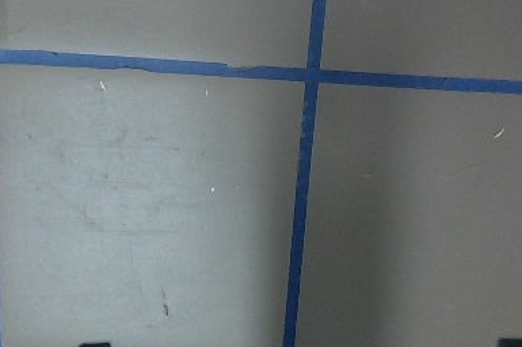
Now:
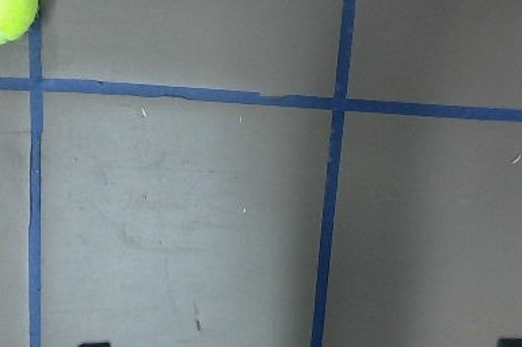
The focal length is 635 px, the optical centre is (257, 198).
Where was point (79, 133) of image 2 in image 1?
[33, 108]
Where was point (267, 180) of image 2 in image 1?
[236, 158]
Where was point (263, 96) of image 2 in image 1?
[231, 68]
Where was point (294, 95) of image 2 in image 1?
[264, 66]
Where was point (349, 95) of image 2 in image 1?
[322, 65]
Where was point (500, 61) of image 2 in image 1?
[484, 28]
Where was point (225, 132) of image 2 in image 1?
[191, 106]
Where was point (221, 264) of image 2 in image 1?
[189, 247]
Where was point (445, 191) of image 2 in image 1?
[424, 167]
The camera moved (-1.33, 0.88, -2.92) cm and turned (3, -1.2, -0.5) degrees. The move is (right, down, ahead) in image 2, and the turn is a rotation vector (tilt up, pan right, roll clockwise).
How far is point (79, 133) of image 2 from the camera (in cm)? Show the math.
Same point in image 1: (33, 108)
Lens distortion: small
Corrected for the turn = (33, 108) rotated by (-3, 1.2, 0.5) degrees = (50, 140)
Disparity in x = 50 - 79 = -29 px
Pixels from centre = 50 - 257 = -207 px
Depth = (focal length × move right - pixels from centre × move ahead) / disparity = (635 × (-1.33) - (-207) × (-2.92)) / (-29) = (-844.55 - 604.44) / (-29) = -1448.99 / (-29) = 50.0 cm
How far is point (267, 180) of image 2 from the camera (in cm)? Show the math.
Same point in image 1: (236, 158)
Lens distortion: small
Corrected for the turn = (236, 158) rotated by (-3, 1.2, 0.5) degrees = (250, 191)
Disparity in x = 250 - 267 = -17 px
Pixels from centre = 250 - 257 = -7 px
Depth = (focal length × move right - pixels from centre × move ahead) / disparity = (635 × (-1.33) - (-7) × (-2.92)) / (-17) = (-844.55 - 20.44) / (-17) = -864.99 / (-17) = 50.9 cm
